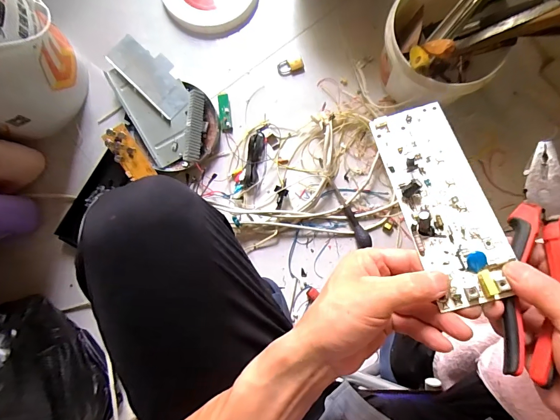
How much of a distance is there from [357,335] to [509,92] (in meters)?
0.759

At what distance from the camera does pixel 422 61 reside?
56.8cm

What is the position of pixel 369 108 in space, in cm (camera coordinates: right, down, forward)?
(20.1, -22.7, 73.4)

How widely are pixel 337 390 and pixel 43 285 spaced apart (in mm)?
780

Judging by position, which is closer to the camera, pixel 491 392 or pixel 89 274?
pixel 89 274

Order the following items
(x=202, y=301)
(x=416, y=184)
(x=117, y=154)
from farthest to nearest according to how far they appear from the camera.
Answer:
(x=117, y=154) → (x=202, y=301) → (x=416, y=184)

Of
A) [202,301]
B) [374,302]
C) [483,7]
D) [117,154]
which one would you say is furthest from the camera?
[117,154]

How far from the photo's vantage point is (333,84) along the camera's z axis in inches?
30.01

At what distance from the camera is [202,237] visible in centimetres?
31.5

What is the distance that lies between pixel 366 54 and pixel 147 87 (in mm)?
506

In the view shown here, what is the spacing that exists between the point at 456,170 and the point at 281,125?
1.663 ft

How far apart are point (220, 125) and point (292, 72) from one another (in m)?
0.205

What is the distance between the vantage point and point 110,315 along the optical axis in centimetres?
31.8

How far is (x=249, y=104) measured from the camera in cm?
76.4

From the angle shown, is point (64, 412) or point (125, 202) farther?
point (64, 412)

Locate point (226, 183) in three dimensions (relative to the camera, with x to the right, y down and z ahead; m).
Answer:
(-0.115, -0.058, 0.749)

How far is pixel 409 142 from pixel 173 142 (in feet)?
1.876

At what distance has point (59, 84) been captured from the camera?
71.2 centimetres

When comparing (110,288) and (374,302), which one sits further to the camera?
(110,288)

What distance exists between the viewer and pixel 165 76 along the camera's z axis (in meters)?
0.760

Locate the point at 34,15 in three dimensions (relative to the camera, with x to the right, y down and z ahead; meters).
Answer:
(-0.435, -0.346, 0.631)

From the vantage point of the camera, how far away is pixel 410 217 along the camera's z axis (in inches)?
11.34

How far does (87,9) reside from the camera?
753mm
